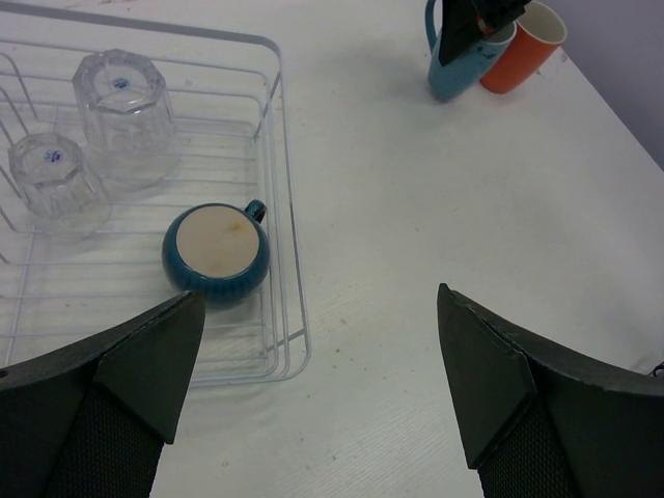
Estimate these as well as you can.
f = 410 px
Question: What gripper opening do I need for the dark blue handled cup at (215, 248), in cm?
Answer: Approximately 8.0 centimeters

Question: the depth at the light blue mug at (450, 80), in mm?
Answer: Approximately 509 millimeters

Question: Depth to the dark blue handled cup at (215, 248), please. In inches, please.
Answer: Approximately 12.0 inches

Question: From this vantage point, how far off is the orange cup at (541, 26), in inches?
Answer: Approximately 21.8 inches

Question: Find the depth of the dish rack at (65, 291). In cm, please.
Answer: Approximately 34.5 centimeters

